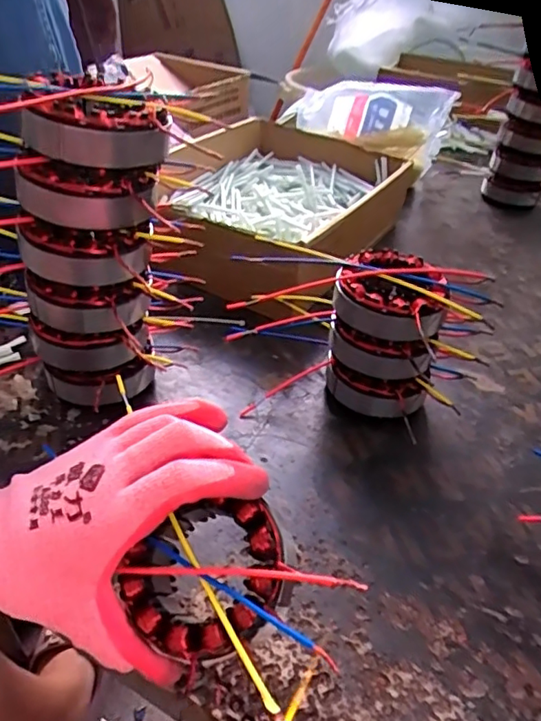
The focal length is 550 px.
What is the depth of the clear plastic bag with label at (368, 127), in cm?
80.0
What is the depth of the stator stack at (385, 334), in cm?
45.7
